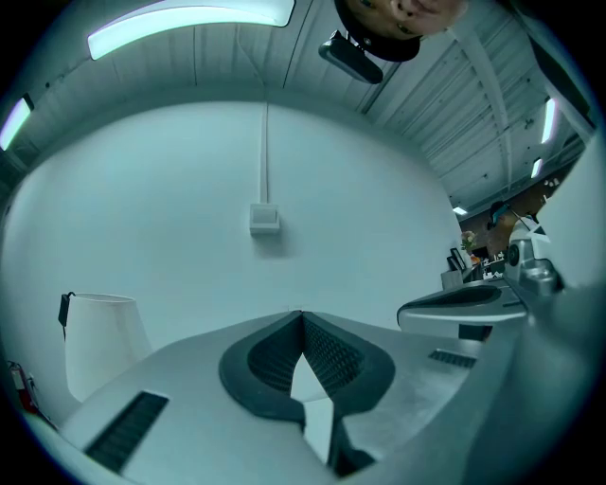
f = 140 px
### The wall box at pixel [265, 219] is how far from pixel [197, 273] (inches)? Tell me briefly.
approx 9.9 inches

### From pixel [324, 195], how far is pixel [327, 116] (inches)? Tell me briefly.
That's roughly 29.9 inches.

### Quick one: depth of pixel [208, 125] (inches)? Tell me briefly.
Approximately 20.0 inches.

### Pixel [324, 195] is how far from the camera (inches)? Tell me briefly.
Depth: 21.9 inches.

### In terms of depth, which comes first from the camera: the wall box at pixel [265, 219] or pixel [327, 116]? Tell me briefly.
The wall box at pixel [265, 219] is nearer.

### Say which is more distant from the camera: pixel [309, 127] or pixel [197, 273]. Tell me briefly.
Probably pixel [309, 127].

### Find the distance between pixel [393, 305] and the camera. (in inches) Tell me briefly.
It's roughly 20.0 inches from the lens.

